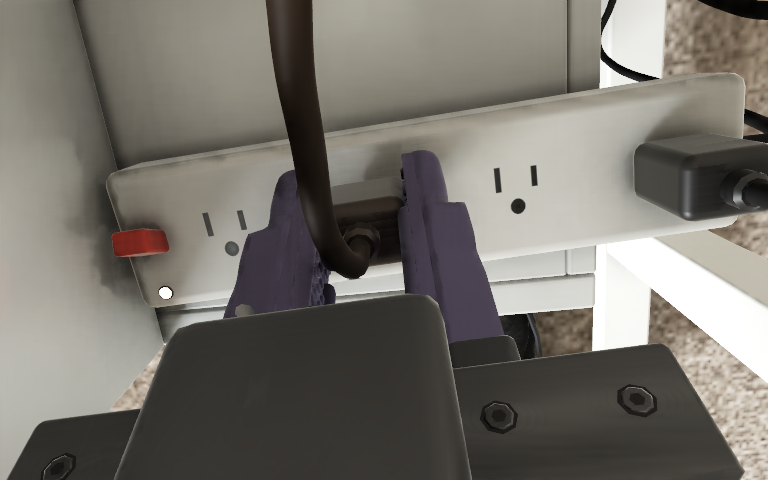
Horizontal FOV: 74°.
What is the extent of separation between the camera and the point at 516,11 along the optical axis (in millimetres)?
180

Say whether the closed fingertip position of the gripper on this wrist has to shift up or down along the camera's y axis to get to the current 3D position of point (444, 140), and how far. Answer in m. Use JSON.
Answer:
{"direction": "up", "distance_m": 0.020}

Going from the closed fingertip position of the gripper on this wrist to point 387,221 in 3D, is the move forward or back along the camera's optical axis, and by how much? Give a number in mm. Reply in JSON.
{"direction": "back", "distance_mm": 24}

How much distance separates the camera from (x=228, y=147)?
0.20m

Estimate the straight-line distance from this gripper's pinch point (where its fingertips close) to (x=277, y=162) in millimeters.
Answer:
34

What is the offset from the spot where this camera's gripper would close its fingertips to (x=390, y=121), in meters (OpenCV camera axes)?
(0.009, -0.032, 0.035)

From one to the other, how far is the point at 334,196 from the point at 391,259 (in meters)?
0.03

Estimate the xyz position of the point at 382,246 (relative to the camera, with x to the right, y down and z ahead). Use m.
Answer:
(0.000, 0.002, 0.136)

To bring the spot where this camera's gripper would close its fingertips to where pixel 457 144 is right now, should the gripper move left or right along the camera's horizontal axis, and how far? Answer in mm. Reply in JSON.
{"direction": "right", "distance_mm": 30}

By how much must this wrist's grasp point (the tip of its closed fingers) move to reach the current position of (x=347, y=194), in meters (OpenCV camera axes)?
(-0.004, 0.000, -0.012)

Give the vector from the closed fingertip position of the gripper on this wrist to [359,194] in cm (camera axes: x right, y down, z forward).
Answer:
(-0.1, 0.0, -1.4)

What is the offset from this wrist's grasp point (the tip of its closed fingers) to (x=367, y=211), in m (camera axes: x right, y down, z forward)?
(0.002, 0.005, -0.024)

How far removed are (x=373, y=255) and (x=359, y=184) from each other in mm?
36

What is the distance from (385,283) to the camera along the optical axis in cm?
21.3

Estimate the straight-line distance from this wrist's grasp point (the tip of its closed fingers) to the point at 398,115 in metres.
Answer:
0.05

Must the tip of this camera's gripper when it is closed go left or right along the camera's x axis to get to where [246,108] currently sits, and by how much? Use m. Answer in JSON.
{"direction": "left", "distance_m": 0.046}

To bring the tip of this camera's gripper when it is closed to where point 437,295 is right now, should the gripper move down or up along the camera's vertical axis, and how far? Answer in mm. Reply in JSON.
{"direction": "down", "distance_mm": 24}

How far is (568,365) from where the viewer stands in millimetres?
71

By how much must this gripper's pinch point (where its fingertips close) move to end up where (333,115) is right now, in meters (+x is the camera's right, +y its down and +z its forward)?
(-0.013, -0.034, 0.035)

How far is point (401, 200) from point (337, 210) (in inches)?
0.68
